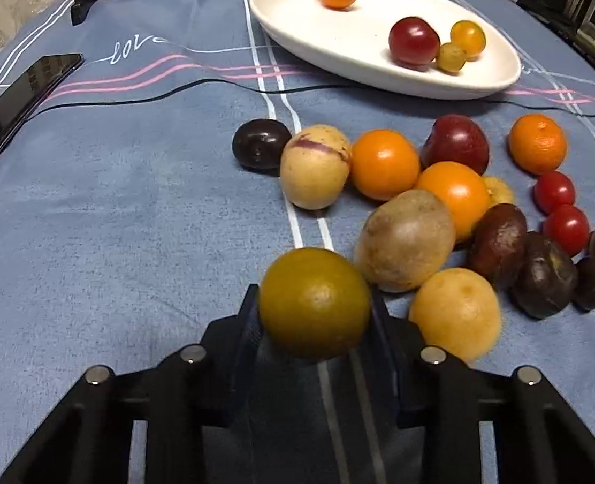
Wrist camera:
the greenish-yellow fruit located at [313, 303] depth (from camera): 3.9 inches
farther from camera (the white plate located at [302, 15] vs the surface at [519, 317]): The white plate located at [302, 15]
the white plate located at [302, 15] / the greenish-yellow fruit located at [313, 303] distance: 11.4 inches
